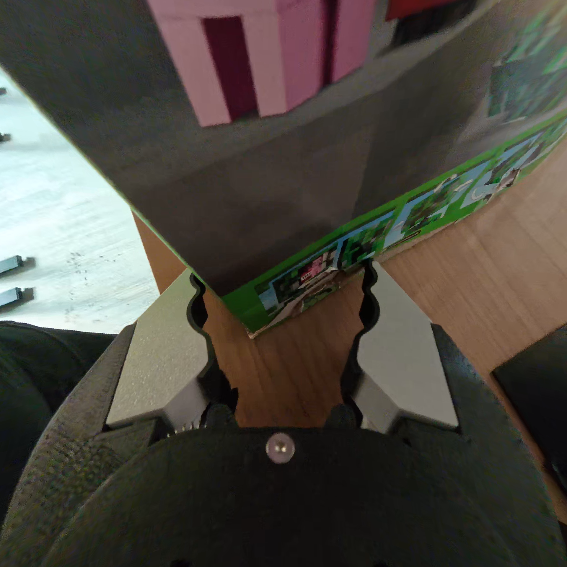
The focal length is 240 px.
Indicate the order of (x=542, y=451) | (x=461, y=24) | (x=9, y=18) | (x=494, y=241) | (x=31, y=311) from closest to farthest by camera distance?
1. (x=9, y=18)
2. (x=461, y=24)
3. (x=542, y=451)
4. (x=494, y=241)
5. (x=31, y=311)

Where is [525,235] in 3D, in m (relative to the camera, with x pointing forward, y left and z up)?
(0.168, -0.171, 0.034)

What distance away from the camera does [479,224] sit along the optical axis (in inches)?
6.72

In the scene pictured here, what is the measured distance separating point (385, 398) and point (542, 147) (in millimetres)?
173

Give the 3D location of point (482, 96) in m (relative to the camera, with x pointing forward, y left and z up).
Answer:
(0.069, -0.058, 0.055)

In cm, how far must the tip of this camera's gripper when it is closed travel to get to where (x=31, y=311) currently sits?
186.9

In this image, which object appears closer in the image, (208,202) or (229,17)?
(229,17)

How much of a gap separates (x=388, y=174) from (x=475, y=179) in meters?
0.07

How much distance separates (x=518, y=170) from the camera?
5.62 inches

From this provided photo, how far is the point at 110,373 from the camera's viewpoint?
6.8 centimetres

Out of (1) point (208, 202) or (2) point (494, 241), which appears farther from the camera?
(2) point (494, 241)

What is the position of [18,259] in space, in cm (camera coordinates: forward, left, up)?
(138.5, 154.5, 13.8)

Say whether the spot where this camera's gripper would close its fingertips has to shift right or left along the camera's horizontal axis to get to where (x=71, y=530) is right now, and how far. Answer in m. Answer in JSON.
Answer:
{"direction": "left", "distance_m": 0.036}

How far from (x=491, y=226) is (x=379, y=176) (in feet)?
0.50

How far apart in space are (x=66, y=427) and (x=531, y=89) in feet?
0.55

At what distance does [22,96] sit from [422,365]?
300.4cm

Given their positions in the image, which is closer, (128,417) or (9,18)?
(9,18)

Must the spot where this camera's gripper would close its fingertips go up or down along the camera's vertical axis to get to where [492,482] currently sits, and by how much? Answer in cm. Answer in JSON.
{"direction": "down", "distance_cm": 5.5}

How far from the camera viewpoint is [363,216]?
9.1 cm

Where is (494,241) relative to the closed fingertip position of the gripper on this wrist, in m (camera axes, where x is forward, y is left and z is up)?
(0.014, -0.147, 0.015)

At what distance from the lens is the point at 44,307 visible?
1353 mm

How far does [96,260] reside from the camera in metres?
1.43

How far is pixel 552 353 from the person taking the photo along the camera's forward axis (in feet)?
0.47

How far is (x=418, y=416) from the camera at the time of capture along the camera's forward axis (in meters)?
0.06

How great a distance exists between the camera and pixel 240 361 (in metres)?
0.14

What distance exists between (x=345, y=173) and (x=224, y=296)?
58mm

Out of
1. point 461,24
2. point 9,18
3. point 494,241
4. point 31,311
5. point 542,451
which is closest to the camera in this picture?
point 9,18
